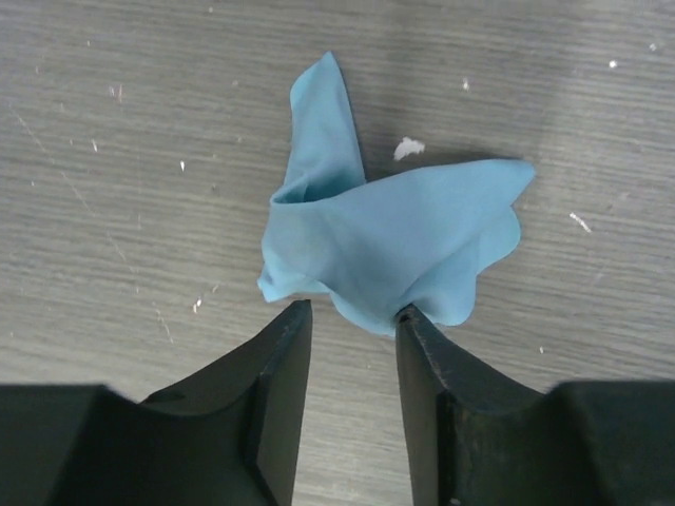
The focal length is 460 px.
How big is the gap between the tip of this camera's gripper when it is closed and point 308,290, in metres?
0.025

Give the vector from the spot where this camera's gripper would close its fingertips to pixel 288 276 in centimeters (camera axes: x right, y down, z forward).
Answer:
(-2.1, -1.2, 0.9)

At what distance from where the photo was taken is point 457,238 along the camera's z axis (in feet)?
0.437

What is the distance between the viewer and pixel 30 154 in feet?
0.594

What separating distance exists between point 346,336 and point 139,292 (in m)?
0.088

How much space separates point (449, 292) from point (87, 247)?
0.146 m

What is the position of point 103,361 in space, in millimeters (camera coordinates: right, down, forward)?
(-105, 49, 209)

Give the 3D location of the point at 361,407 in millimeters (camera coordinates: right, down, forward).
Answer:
(10, 66, 194)

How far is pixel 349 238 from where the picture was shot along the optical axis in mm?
128

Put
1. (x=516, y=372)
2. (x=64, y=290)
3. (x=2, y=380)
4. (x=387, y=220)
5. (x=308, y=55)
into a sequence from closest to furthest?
(x=387, y=220) → (x=308, y=55) → (x=516, y=372) → (x=64, y=290) → (x=2, y=380)

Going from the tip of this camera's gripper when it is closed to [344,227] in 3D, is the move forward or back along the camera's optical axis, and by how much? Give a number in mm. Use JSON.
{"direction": "back", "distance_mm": 22}

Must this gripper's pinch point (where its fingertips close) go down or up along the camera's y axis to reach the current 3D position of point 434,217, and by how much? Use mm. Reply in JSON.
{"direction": "up", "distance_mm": 30}

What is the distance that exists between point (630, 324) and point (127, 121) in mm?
199

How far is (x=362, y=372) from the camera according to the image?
18.8 cm

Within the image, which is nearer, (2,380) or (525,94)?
(525,94)

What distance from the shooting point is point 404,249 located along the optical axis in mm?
129

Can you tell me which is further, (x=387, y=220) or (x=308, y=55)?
(x=308, y=55)

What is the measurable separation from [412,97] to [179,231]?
101 millimetres

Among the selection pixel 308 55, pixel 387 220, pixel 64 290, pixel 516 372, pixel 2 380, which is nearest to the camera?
pixel 387 220

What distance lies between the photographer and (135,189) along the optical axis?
178 mm

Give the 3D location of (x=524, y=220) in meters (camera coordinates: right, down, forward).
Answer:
(0.066, -0.011, 0.157)

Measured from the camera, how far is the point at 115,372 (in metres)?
0.210

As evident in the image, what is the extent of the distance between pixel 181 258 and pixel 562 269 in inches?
5.71

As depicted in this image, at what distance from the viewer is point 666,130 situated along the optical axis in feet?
0.459

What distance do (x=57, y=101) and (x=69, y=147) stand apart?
0.64 inches

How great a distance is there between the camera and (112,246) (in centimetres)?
18.8

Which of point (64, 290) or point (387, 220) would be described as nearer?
point (387, 220)
